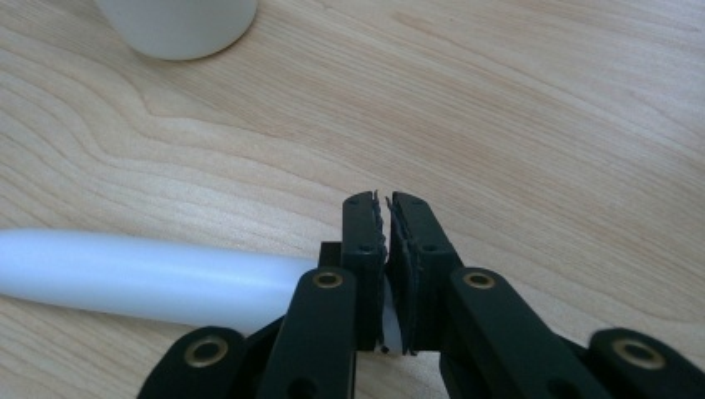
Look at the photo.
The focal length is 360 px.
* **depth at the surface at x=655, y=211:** 14.0 cm.
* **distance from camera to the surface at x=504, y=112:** 16.0 cm.
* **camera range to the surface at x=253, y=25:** 18.3 cm.
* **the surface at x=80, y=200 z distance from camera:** 14.1 cm.
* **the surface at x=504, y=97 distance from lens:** 16.4 cm.
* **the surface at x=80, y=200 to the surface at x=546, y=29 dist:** 22.7 cm.
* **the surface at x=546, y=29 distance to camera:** 18.3 cm.
